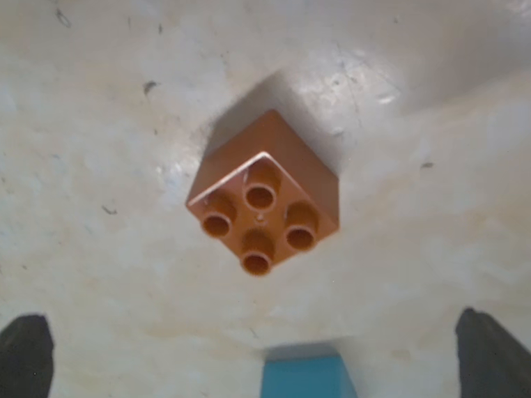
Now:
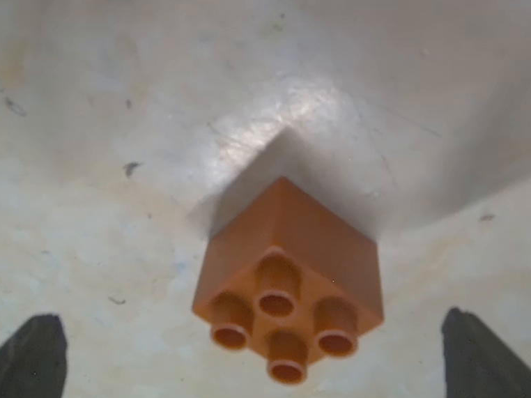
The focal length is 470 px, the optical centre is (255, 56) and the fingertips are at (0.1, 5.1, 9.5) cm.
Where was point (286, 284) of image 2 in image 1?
[269, 183]
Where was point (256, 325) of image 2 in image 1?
[238, 218]
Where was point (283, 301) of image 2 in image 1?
[265, 195]
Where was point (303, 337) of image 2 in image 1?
[272, 237]
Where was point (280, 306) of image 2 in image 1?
[262, 200]
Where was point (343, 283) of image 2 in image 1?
[312, 195]
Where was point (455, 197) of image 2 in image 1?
[405, 145]
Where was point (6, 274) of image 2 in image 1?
[14, 174]
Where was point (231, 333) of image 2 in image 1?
[217, 221]
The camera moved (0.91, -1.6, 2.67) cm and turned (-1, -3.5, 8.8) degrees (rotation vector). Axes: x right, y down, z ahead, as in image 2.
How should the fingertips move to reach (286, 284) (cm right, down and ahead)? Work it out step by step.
Match in image 1: (269, 183)
Lens distortion: small
With the camera's turn undone = (269, 183) rotated by (1, 3.5, -8.8) degrees = (316, 169)
Parallax in y = 169 - 284 = -115 px
Pixels from centre = 169 - 56 = 113 px
Depth = (focal length × move down - pixels from centre × move ahead) / parallax = (470 × (-1.6) - 113 × 2.67) / (-115) = (-752 - 301.71) / (-115) = -1053.71 / (-115) = 9.2 cm
Right of the camera ≈ 0.6 cm
Down from the camera ≈ 4.1 cm
Offset = (right, down, depth) - fingertips = (0.6, 4.1, 9.2) - (0.1, 5.1, 9.5) = (0.5, -1.0, -0.3) cm
Between the fingers? maybe
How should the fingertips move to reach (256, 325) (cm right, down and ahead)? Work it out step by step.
Match in image 1: (238, 218)
Lens distortion: small
With the camera's turn undone = (238, 218) rotated by (1, 3.5, -8.8) degrees = (291, 208)
Parallax in y = 208 - 325 = -117 px
Pixels from centre = 208 - 56 = 152 px
Depth = (focal length × move down - pixels from centre × move ahead) / parallax = (470 × (-1.6) - 152 × 2.67) / (-117) = (-752 - 405.84) / (-117) = -1157.84 / (-117) = 9.9 cm
Right of the camera ≈ 0.0 cm
Down from the camera ≈ 5.3 cm
Offset = (right, down, depth) - fingertips = (0.0, 5.3, 9.9) - (0.1, 5.1, 9.5) = (-0.1, 0.2, 0.4) cm
Between the fingers? yes
